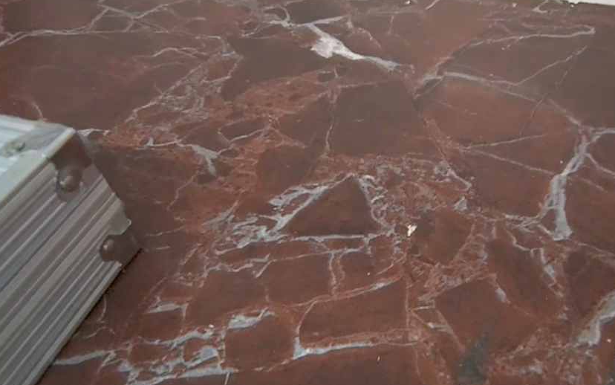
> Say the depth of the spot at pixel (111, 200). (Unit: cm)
Approximately 23.5 cm.
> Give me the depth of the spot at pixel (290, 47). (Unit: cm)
Approximately 36.2 cm.
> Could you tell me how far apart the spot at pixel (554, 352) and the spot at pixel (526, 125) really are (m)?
Approximately 0.135 m.
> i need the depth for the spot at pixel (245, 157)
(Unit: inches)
Approximately 11.4 in.
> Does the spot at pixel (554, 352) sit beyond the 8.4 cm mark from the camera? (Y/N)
Y.
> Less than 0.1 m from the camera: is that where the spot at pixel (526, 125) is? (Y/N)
N.
